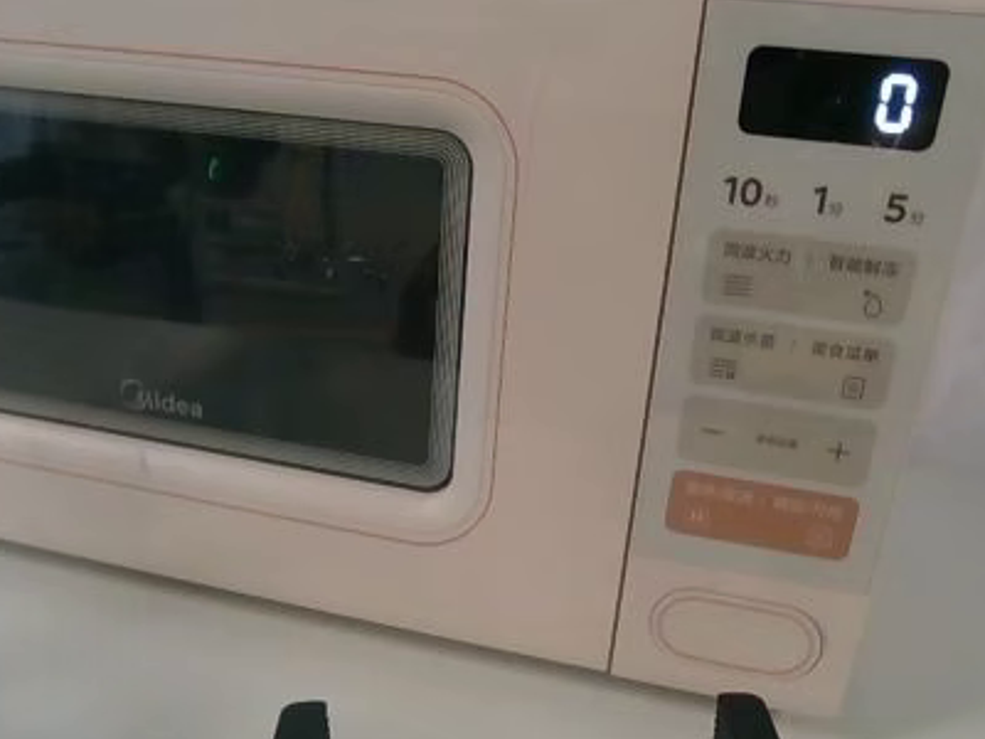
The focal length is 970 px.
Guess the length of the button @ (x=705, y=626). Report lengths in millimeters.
Around 57 mm, longest side.

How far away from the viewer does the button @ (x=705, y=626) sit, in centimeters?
33.1 cm.

